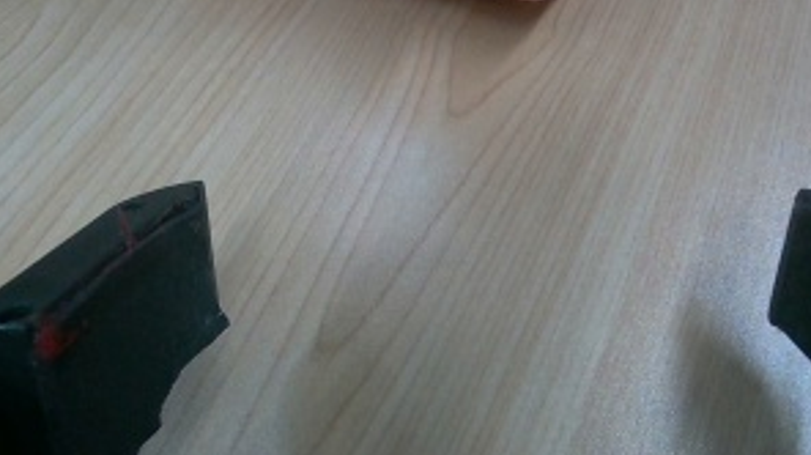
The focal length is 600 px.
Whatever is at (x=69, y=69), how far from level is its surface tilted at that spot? approximately 0 deg
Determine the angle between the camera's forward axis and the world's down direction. approximately 29 deg
